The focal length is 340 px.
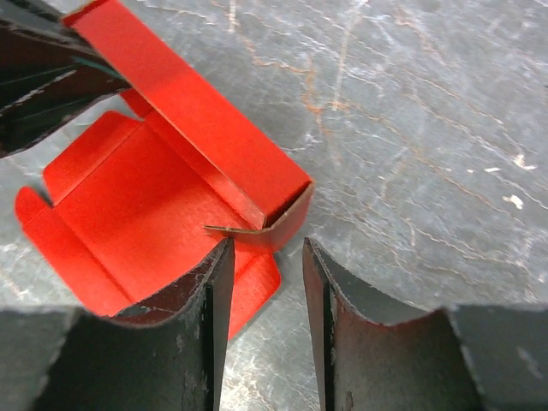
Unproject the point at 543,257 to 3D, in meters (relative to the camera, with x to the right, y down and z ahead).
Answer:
(0.158, 0.030, 0.193)

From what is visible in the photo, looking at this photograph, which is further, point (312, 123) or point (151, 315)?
point (312, 123)

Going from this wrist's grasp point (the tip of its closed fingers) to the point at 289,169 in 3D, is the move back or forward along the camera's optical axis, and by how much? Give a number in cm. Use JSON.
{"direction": "back", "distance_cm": 2.3}

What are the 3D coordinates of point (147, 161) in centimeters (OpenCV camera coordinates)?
(-7.9, -2.8, 21.3)

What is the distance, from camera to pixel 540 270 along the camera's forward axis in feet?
0.631

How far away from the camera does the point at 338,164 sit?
0.684 ft

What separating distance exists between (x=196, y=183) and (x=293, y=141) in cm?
6.6

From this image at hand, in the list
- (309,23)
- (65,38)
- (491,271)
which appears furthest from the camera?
(309,23)

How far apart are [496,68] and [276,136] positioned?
5.72 inches

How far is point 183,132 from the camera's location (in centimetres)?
12.7

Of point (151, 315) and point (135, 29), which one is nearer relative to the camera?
point (151, 315)

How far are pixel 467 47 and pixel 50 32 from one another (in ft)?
0.755

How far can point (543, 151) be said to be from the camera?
20.0cm

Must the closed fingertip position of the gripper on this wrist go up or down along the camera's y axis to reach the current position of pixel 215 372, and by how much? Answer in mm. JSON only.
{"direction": "down", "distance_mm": 30}

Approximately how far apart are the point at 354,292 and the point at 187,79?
0.336 ft

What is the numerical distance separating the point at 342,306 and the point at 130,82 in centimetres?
11.8

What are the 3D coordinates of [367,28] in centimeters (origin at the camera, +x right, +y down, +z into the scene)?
(6.3, -11.7, 21.8)

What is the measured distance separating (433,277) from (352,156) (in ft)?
0.286

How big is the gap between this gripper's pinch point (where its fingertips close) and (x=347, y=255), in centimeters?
7.1

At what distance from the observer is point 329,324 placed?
0.083 meters

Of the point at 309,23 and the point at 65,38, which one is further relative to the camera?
the point at 309,23

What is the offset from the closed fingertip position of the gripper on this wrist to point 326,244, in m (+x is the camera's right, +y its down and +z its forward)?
(0.035, 0.005, 0.054)

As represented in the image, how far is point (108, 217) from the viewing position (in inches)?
8.24

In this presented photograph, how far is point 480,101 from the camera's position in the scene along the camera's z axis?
0.679 ft

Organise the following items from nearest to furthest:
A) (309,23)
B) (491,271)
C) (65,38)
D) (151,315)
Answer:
1. (151,315)
2. (65,38)
3. (491,271)
4. (309,23)

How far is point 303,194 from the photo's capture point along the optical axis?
0.128 m

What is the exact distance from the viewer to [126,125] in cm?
21.7
